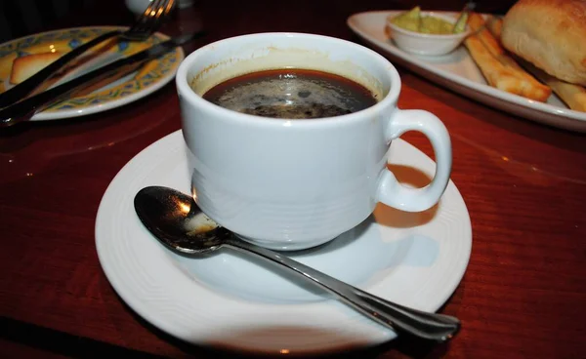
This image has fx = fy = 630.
Which one's further back, the white saucer or the food on plate at (500, 63)? food on plate
camera distance: the metal spoon less than the white coffee cup? True or false? false
camera to the small white bowl distance pls
Measure in centimetres. Leave out the unit. 46.5
Does the camera see point (243, 61) at a greater distance than point (546, 23)? True or false? false
Can you tell me which is farther away, point (547, 4) or point (528, 260)? point (547, 4)
